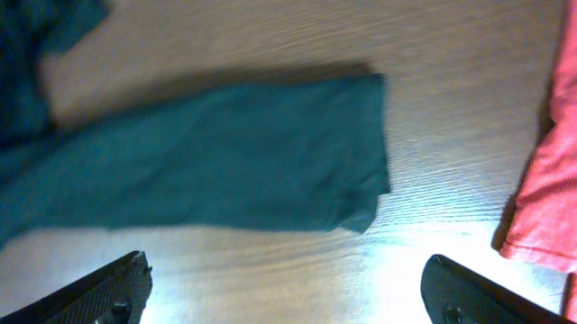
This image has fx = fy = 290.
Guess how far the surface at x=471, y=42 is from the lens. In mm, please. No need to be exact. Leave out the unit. 241
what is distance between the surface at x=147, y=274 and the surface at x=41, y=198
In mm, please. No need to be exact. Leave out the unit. 244
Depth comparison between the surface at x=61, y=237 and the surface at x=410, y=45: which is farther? surface at x=61, y=237
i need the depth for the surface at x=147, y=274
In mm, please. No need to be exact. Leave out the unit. 95
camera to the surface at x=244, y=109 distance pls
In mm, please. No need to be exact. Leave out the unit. 246
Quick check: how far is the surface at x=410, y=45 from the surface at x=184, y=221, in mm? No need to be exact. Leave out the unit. 257
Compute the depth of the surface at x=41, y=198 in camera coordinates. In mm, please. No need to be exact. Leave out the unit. 263
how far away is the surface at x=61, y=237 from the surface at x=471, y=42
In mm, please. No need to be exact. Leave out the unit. 425
